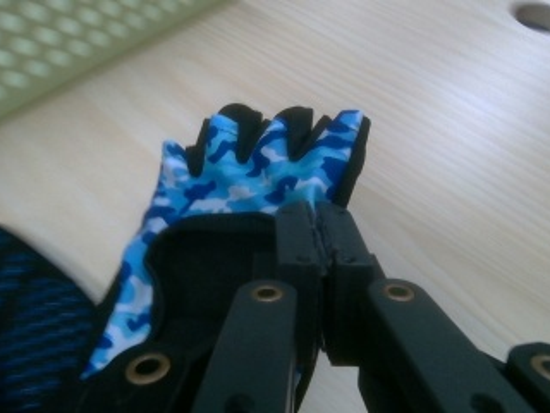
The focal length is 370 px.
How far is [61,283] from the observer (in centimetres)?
17.1

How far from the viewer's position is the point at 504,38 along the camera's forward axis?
295 mm

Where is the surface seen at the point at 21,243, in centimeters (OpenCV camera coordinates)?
(-12.6, 1.8, 18.4)

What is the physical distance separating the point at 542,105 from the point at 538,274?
0.434ft

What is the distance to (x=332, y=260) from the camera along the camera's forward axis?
0.080 m

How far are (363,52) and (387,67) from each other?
0.077ft

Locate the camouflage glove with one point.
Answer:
(255,176)

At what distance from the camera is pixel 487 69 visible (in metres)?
0.274

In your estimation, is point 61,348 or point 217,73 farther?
point 217,73

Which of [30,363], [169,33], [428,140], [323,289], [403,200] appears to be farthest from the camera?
[169,33]

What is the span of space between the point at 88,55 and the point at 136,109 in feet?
0.203

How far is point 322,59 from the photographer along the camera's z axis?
0.905 ft

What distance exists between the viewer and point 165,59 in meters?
0.272

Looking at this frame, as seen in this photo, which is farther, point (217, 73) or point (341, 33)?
point (341, 33)

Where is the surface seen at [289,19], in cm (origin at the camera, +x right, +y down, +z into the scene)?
(1.2, -15.1, 30.2)

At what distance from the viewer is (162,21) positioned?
293 mm

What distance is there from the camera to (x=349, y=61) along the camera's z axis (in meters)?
0.276

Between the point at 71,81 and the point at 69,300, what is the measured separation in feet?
0.546
